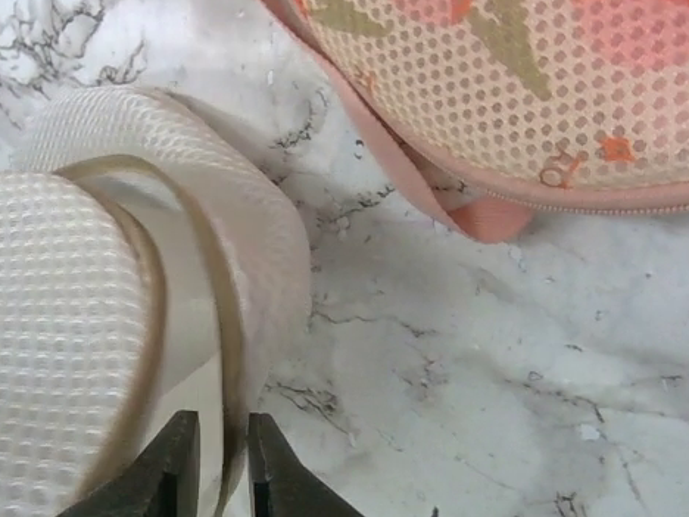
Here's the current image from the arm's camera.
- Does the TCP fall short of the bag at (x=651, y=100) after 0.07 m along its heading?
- No.
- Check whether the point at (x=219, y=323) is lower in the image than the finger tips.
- No.
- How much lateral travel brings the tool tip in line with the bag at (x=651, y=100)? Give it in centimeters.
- Close to 8.3 cm to the right.
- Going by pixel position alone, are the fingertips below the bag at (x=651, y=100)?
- Yes.
